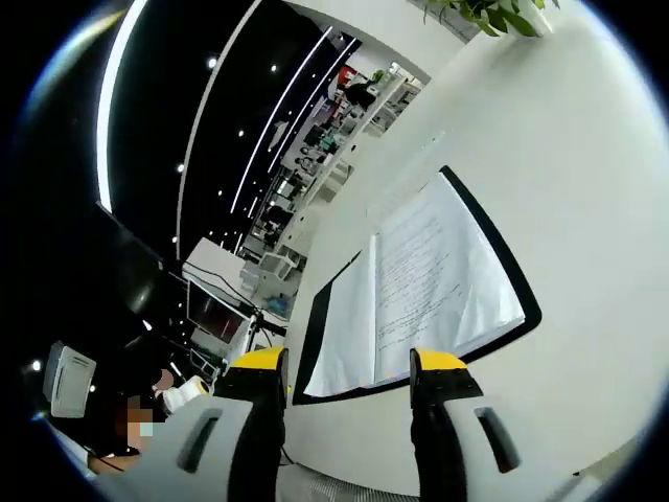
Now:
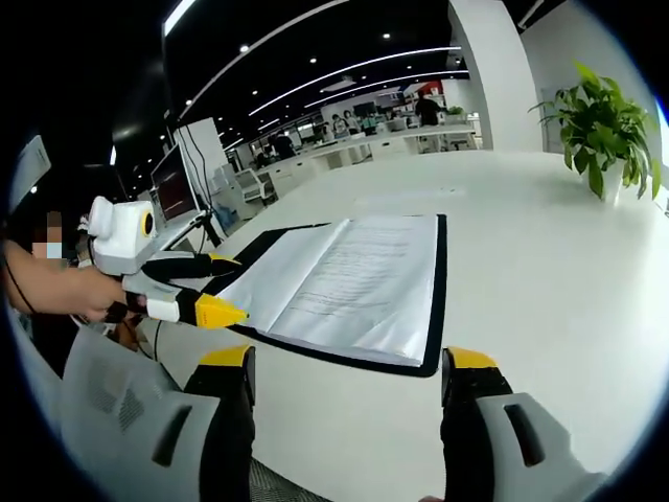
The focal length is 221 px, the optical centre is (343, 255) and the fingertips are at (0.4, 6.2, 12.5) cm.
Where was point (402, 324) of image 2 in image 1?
[484, 294]
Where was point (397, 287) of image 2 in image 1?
[457, 263]
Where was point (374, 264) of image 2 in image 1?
[423, 257]
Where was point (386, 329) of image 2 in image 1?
[474, 310]
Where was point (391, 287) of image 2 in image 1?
[452, 267]
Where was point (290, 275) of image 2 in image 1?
[360, 320]
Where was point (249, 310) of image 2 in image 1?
[345, 373]
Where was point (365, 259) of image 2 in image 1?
[412, 260]
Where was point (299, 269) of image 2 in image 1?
[364, 309]
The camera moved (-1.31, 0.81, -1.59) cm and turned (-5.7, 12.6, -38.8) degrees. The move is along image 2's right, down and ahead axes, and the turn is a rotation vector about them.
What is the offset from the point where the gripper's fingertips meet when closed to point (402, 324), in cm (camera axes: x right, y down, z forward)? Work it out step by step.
Match in image 1: (484, 294)
Lens distortion: too large to triangulate
Estimated depth: about 20.0 cm
Right of the camera: about 5.6 cm
Down from the camera: about 6.6 cm
Offset = (right, down, depth) - fingertips = (5.6, 6.6, 20.0) - (0.4, 6.2, 12.5) = (5.2, 0.4, 7.5) cm
Would closing now pinch that exact spot? no
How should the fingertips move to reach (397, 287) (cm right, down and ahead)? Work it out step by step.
Match in image 1: (457, 263)
Lens distortion: too large to triangulate
Estimated depth: about 25.8 cm
Right of the camera: about 6.5 cm
Down from the camera: about 3.7 cm
Offset = (right, down, depth) - fingertips = (6.5, 3.7, 25.8) - (0.4, 6.2, 12.5) = (6.1, -2.5, 13.3) cm
Would closing now pinch that exact spot? no
